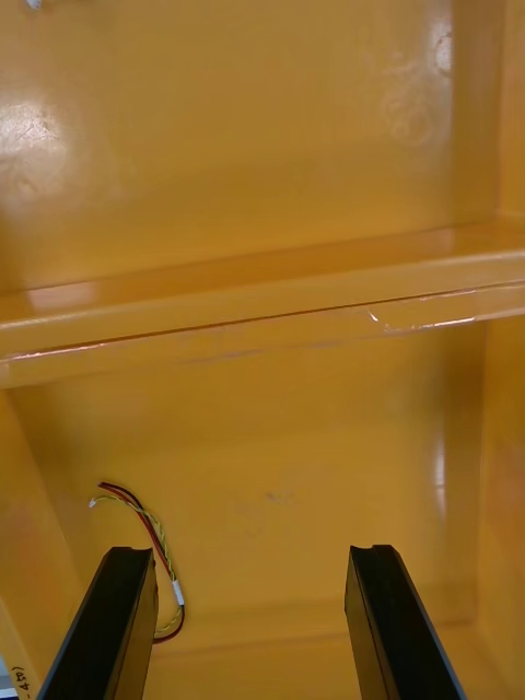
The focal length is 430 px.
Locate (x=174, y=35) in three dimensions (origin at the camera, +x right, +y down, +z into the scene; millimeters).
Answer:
(-39, -154, 210)

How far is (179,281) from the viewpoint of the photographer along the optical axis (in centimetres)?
21.5

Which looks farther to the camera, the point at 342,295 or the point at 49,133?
the point at 49,133

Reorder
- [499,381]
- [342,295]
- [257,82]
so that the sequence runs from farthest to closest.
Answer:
[499,381] > [257,82] > [342,295]

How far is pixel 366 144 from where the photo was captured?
0.749 ft

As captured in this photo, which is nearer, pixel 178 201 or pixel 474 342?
pixel 178 201

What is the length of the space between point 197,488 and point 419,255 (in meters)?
0.207

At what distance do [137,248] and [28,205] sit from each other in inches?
2.45

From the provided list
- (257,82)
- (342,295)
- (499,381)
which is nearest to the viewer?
(342,295)

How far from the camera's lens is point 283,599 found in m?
0.333

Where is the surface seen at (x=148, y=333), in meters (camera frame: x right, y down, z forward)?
(-0.047, -0.007, 0.194)

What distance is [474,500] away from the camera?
30.6 centimetres

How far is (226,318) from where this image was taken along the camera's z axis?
19.3 centimetres

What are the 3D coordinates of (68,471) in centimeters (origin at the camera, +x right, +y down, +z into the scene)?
(-12.6, 8.3, 29.2)

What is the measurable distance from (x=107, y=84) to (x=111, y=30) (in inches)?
0.93

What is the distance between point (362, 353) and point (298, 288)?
0.321 ft

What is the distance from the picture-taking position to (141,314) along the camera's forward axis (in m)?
0.192

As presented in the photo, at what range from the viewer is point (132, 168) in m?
0.230

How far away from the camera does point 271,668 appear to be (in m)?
0.334

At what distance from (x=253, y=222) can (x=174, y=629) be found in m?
0.316

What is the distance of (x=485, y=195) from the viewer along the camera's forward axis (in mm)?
238

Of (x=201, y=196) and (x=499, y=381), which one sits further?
(x=499, y=381)

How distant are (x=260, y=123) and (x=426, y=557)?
1.042 feet
